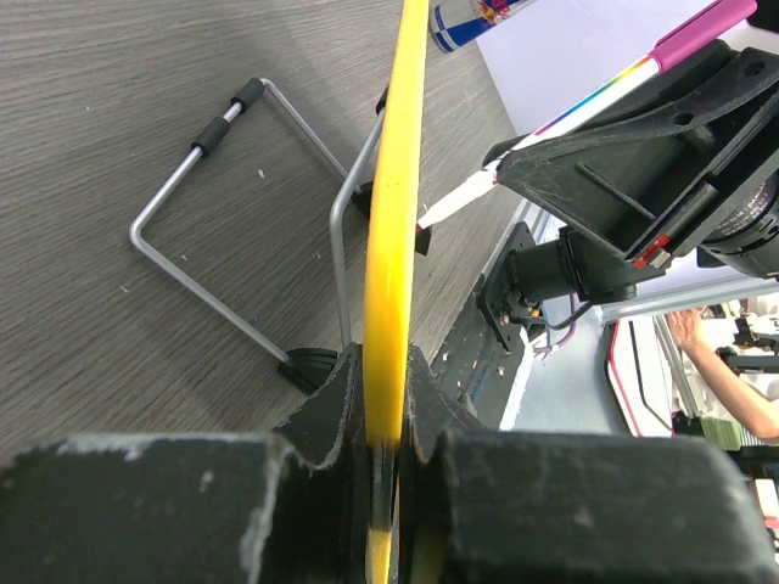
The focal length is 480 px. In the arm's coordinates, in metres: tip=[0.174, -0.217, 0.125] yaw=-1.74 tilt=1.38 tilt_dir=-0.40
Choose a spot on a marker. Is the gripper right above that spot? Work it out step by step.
Marker: pixel (688, 37)
Where the gripper would land: (187, 397)
Gap right in the image ≈ 0.083 m
Gap up in the image ≈ 0.138 m
Image right, in the arm's axes = (cos(yaw), sin(yaw)) = (cos(-1.74), sin(-1.74)) = (-0.168, -0.986)
Image up, in the arm's axes = (-sin(yaw), cos(yaw)) = (0.986, -0.168)
Move = gap right · image right + gap up · image up = 0.083 · (-0.168, -0.986) + 0.138 · (0.986, -0.168) = (0.122, -0.105) m
Target = tip + move = (0.174, -0.217) + (0.122, -0.105) = (0.296, -0.322) m
Distance to move = √(0.122² + (-0.105)²) = 0.161 m
Lined up (within 0.02 m)? 0.161 ≥ 0.02, so no
